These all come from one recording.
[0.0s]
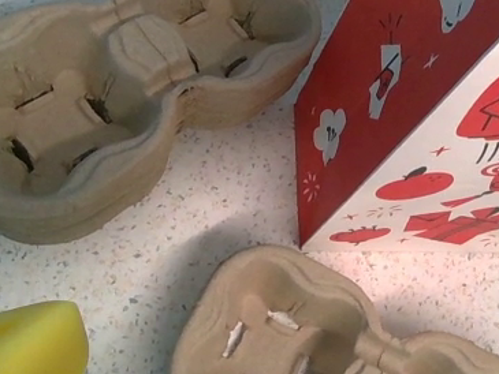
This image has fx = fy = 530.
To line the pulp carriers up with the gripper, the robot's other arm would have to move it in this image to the right.
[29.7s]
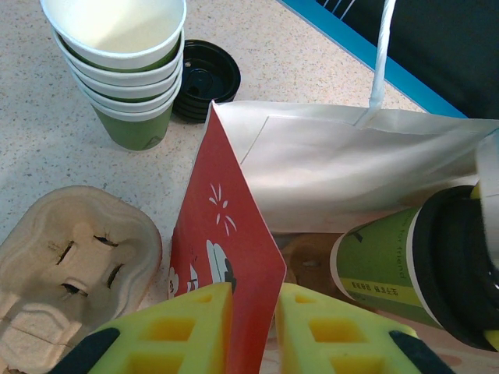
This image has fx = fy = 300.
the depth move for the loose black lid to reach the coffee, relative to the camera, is closer
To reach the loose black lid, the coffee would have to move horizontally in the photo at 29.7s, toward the left.
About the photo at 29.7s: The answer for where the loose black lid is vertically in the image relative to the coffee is up.
